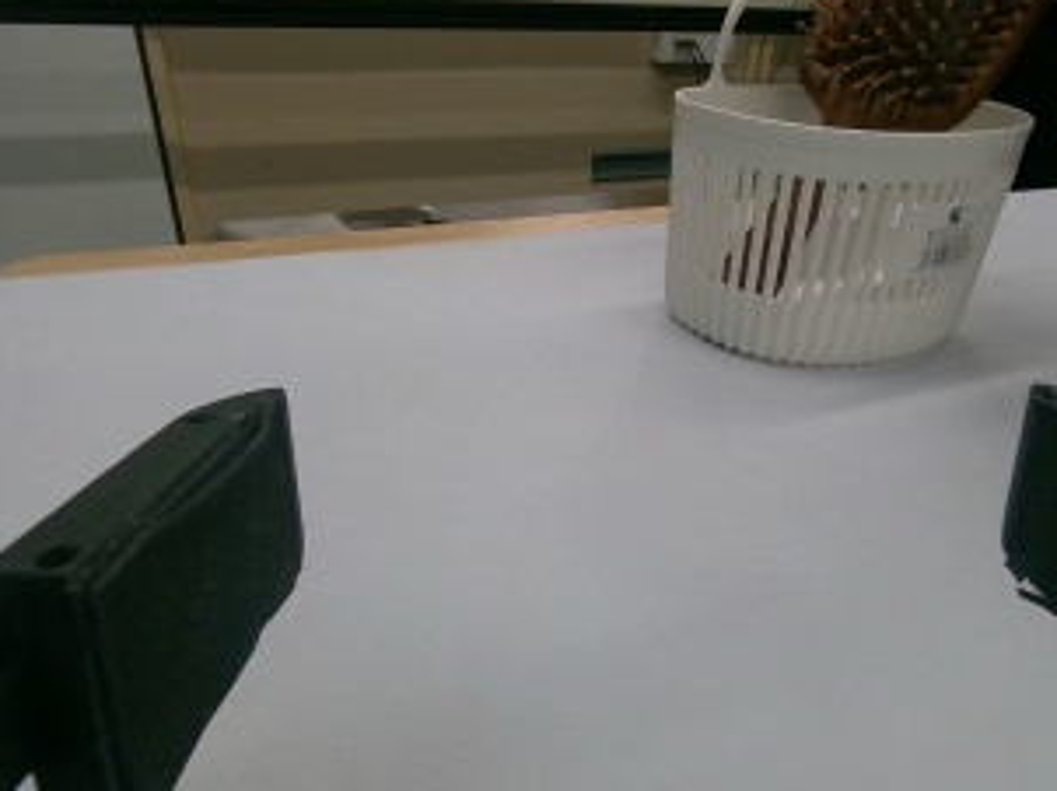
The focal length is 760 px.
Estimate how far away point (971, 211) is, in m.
0.306
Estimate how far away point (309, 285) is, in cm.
38.6
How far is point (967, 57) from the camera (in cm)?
31.6
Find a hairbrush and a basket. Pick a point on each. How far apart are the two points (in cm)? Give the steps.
Hairbrush: at (925, 12), depth ~ 31.3 cm
Basket: at (831, 222), depth ~ 29.3 cm
Offset across the image ~ 10.3 cm
Depth offset = 31.3 - 29.3 = 2.0 cm
Distance = sqrt(offset across the image**2 + depth offset**2) = sqrt(10.3**2 + 2.0**2) = 10.5 cm
